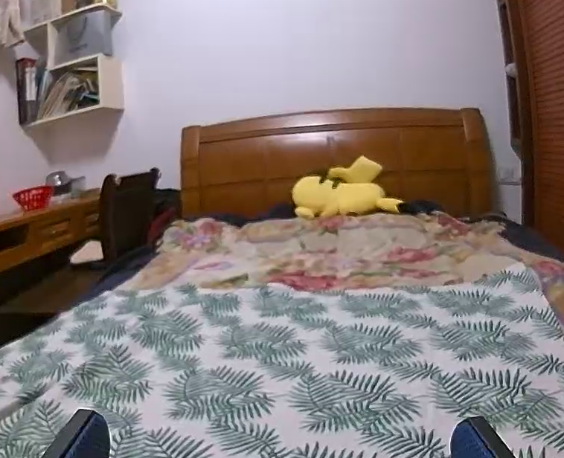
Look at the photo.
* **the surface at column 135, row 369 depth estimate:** 0.76 metres
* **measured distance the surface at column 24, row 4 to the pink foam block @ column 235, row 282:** no pink foam block in this image
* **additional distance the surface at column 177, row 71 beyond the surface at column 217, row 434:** 1.68 metres
